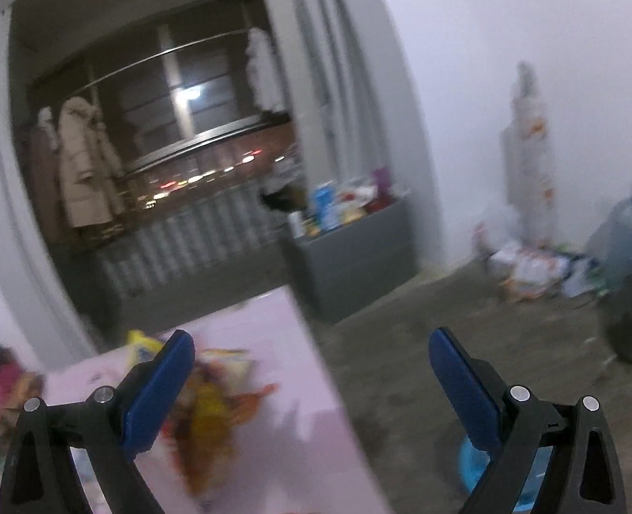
- Can you tell how far the spot at pixel 206,282 is from the camera? Use meters.
= 2.19
- Which object has the greater depth, the spot at pixel 266,379 or the spot at pixel 502,243?
= spot at pixel 502,243
- How far away from the viewer does the spot at pixel 206,55 sit? Use meters.
= 2.04
- Which is farther away in this picture, the spot at pixel 302,487 or the spot at pixel 405,242?
= spot at pixel 405,242
